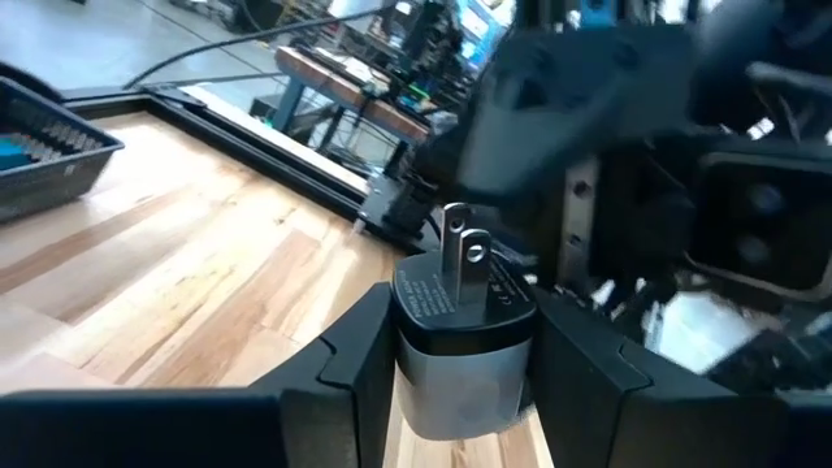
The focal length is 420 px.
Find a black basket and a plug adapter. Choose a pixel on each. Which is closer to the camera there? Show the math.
Black basket: at (73, 143), depth ≈ 35.8 cm
Plug adapter: at (463, 299), depth ≈ 9.0 cm
Depths: 9.0 < 35.8
Closer: plug adapter
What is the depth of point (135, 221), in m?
0.368
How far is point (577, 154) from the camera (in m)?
0.114
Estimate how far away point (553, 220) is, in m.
0.155
